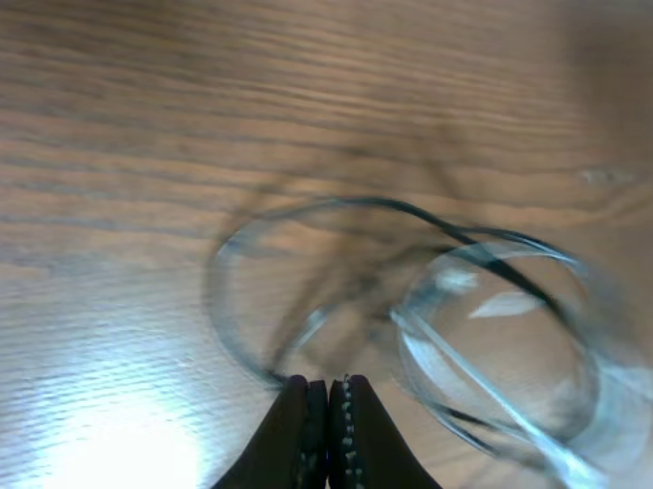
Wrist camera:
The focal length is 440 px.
Question: Estimate the distance between the camera and point <279, 356>.
Answer: Looks like 25.6 cm.

Question: Which is the more faraway one, point <529, 265> or point <14, 181>?
Answer: Probably point <529, 265>.

Question: Estimate depth: point <127, 300>.
Answer: That's 21.4 cm.

Question: Say the depth of point <527, 425>.
Answer: The depth is 37.7 cm.

Question: Estimate the camera's range to point <414, 118>.
Answer: 28.3 cm or so.

Question: Find the distance between point <588, 82> and point <529, 265>.
Answer: Estimated: 16.3 cm.

